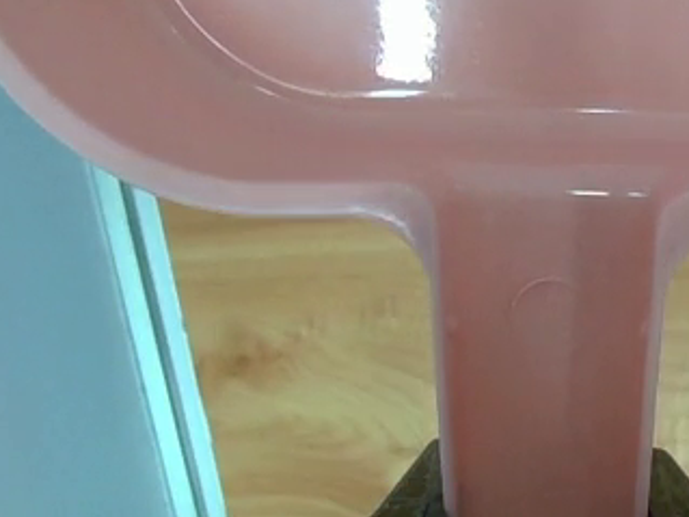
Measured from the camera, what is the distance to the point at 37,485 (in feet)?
1.038

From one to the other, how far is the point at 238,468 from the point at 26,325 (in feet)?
0.254

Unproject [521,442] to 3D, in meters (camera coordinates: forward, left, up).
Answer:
(0.105, -0.020, -0.021)

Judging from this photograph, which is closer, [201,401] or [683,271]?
[683,271]

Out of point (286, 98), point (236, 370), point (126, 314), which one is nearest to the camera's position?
point (286, 98)

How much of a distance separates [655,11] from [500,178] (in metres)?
0.036

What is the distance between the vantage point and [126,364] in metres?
0.340

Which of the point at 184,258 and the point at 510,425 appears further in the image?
the point at 184,258

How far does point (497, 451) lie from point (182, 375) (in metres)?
0.228

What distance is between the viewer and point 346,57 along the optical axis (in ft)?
0.432

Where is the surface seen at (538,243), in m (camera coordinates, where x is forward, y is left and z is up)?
(0.100, -0.021, 0.002)

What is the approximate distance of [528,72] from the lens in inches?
4.89

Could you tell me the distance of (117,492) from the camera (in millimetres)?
341

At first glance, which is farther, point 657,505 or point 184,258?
point 184,258

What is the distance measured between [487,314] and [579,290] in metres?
0.011

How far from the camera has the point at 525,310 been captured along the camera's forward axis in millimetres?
102

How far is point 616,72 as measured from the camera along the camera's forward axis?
0.121 m

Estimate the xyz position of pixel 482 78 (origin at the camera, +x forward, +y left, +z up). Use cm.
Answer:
(12.6, -1.9, 2.4)

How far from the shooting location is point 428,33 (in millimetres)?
127

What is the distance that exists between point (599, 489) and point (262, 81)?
0.236 ft

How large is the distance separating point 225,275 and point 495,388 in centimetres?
19.6

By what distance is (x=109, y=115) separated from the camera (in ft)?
0.385

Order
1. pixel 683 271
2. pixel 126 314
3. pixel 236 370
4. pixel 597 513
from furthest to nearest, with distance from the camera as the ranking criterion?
pixel 126 314
pixel 236 370
pixel 683 271
pixel 597 513
